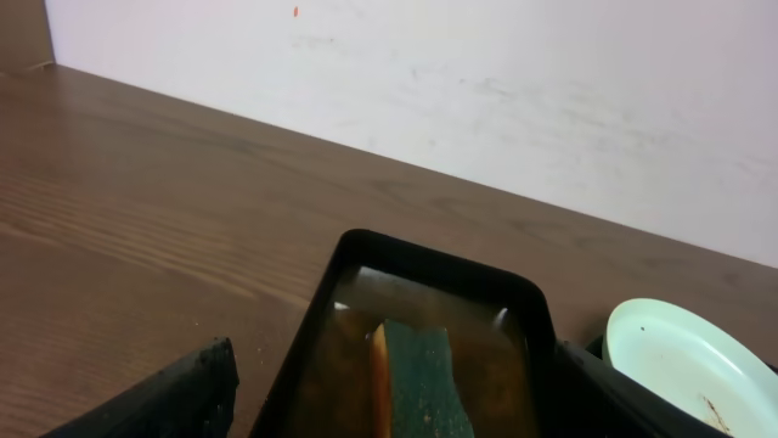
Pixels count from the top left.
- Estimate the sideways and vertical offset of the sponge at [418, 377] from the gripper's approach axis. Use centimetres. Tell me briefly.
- Go 1.7 centimetres to the right and 13.3 centimetres down.
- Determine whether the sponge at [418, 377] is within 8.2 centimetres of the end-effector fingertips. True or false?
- False
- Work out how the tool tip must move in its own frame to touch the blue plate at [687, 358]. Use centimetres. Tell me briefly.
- 27.2 centimetres to the right, 20.1 centimetres down and 19.7 centimetres forward.
